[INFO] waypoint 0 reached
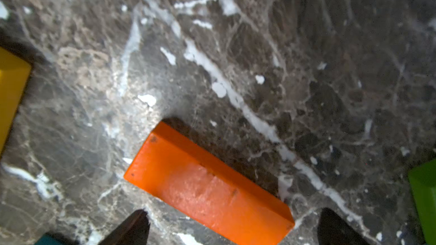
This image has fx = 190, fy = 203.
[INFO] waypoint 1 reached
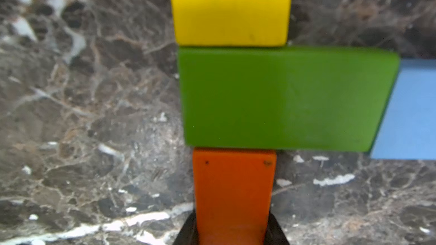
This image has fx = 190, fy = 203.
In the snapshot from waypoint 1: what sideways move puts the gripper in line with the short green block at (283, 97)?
Right by 1.5 cm
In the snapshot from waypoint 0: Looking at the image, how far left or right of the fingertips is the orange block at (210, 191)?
Left by 1.0 cm
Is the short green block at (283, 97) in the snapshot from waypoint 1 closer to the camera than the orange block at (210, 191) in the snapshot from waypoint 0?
Yes
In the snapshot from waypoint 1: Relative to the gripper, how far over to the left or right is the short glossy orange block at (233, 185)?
Right by 0.1 cm
